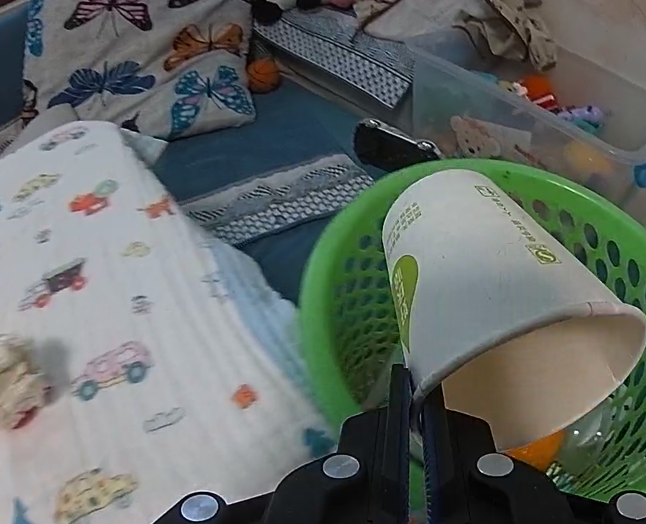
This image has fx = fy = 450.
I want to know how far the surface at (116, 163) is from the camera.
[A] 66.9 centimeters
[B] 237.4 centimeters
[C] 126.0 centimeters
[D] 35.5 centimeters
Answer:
D
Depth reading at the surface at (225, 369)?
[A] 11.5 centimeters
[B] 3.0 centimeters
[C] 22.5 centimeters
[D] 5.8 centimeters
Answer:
C
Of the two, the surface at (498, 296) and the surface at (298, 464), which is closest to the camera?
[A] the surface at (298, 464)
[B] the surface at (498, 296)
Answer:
B
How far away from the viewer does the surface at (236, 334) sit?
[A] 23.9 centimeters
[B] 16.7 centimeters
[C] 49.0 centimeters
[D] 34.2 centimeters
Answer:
A
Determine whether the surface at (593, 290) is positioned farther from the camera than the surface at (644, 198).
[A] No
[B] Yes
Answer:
A
